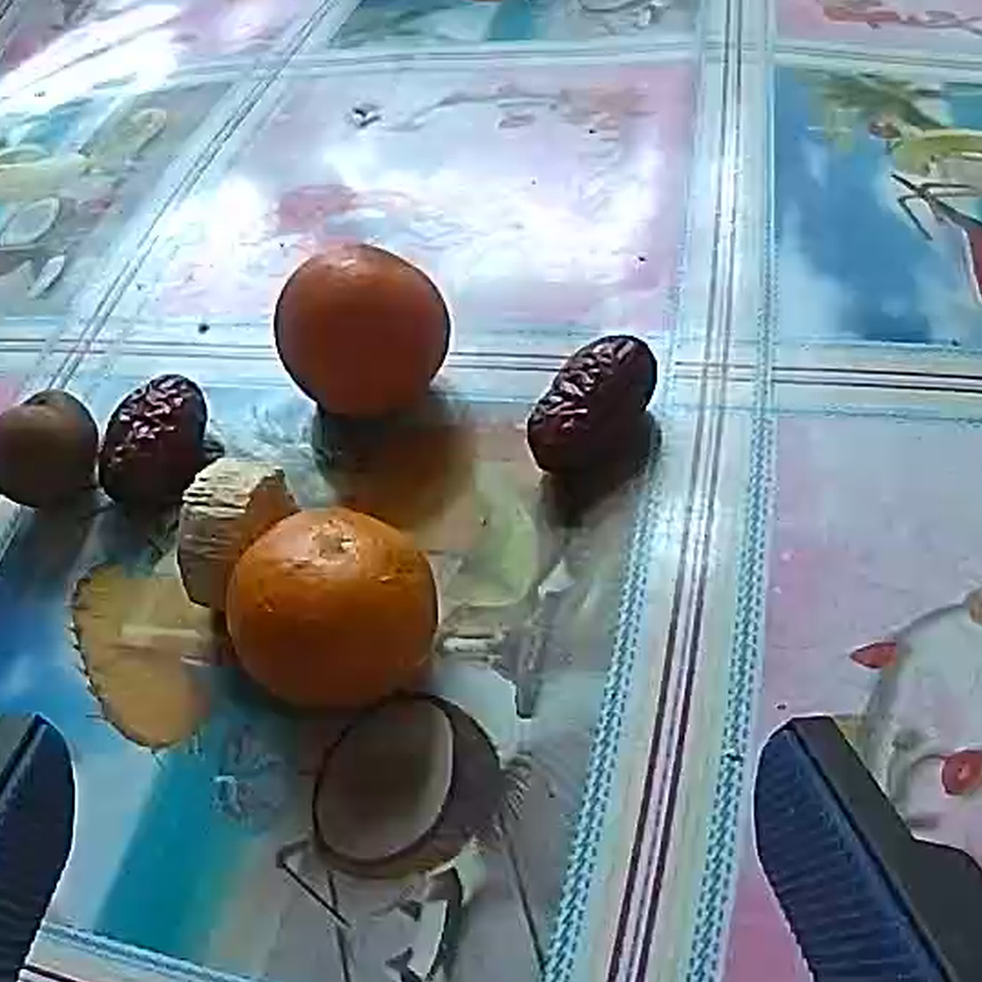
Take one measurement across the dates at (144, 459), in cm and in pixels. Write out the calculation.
Actual size ≈ 2.9 cm
Edge pixels: (112, 501), (200, 389)
Size in pixels = √((200 - 112)² + (501 - 389)²) = 142 px
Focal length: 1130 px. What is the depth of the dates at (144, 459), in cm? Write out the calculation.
Depth = focal length × actual size / size in pixels = 1130 × 2.9 / 142 = 23.1 cm
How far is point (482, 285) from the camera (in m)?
0.258
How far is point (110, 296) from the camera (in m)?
0.287
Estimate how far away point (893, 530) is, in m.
0.188
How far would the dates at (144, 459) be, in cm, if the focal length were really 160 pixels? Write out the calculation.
Depth = focal length × actual size / size in pixels = 160 × 2.9 / 142 = 3.3 cm
